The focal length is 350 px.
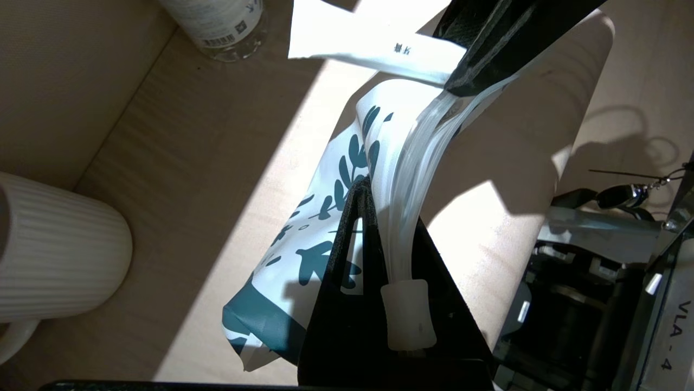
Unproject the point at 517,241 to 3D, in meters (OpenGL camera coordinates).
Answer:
(0.122, -0.029, -0.248)

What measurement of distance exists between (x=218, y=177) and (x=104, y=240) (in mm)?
91

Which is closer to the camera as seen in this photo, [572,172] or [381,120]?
[381,120]

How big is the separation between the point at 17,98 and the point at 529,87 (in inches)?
14.30

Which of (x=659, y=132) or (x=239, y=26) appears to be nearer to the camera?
(x=239, y=26)

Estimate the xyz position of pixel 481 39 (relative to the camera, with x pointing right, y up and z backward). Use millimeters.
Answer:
(39, 47, -102)

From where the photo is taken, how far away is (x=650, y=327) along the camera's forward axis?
0.319m

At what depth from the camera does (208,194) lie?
0.932 ft

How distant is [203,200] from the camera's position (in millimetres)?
283

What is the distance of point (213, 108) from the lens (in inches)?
11.93

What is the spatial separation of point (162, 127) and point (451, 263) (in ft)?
0.867

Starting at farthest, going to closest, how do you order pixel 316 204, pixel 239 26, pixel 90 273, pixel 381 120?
1. pixel 239 26
2. pixel 90 273
3. pixel 316 204
4. pixel 381 120

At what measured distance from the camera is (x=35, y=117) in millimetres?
248

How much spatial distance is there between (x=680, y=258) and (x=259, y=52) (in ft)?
1.405

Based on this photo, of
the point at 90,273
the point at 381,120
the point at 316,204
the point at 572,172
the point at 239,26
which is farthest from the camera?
the point at 572,172

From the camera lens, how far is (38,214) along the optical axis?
0.207 m

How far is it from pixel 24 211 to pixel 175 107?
0.145 m

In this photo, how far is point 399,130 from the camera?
0.105 meters

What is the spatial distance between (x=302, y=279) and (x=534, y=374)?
0.806m

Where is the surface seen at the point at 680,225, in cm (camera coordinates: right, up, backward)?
(32.8, -2.4, -34.0)

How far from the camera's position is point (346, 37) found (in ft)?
0.346

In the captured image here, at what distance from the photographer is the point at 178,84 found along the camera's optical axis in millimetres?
314
